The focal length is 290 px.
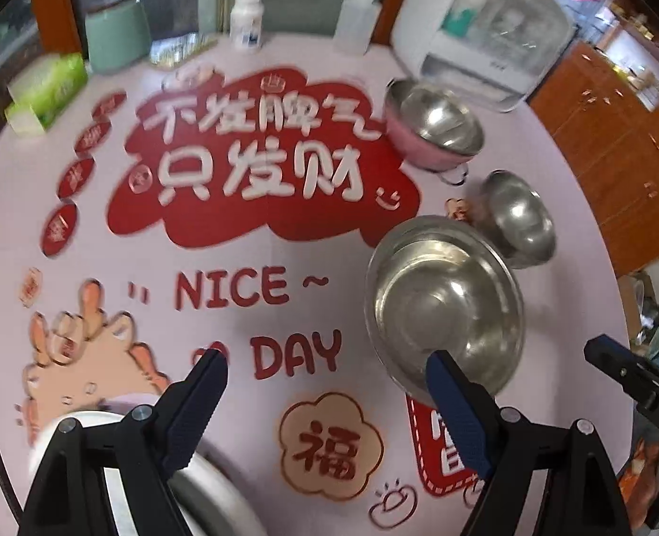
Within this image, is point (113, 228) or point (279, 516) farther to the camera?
point (113, 228)

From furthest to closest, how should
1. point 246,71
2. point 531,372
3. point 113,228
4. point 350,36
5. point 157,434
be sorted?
point 350,36
point 246,71
point 531,372
point 113,228
point 157,434

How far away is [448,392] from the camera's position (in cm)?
9.1

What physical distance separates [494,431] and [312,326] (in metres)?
0.17

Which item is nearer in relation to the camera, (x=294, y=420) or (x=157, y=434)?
(x=157, y=434)

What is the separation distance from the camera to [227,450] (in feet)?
0.57

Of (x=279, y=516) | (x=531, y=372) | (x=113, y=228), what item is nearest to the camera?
(x=279, y=516)

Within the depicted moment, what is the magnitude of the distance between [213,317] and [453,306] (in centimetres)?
20.8

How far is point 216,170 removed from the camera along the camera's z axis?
0.855ft

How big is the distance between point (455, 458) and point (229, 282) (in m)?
0.25

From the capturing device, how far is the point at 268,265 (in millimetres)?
236

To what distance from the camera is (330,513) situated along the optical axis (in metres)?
0.17

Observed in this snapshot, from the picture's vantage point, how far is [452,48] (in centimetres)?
31.0

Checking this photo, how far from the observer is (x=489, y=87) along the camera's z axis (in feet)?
1.25

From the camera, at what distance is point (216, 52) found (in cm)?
34.9

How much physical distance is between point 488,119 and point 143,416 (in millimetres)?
582

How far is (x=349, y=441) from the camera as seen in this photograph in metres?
0.20

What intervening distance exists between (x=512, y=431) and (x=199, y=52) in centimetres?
55.3

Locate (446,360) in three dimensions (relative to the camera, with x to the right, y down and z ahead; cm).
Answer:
(4.5, 3.5, 10.2)

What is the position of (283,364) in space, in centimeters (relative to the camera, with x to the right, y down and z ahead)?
(-3.4, 7.2, 20.9)

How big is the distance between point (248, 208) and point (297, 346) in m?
0.13

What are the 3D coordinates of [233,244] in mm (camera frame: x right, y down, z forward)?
(-80, -20, 237)

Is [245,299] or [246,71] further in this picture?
[246,71]
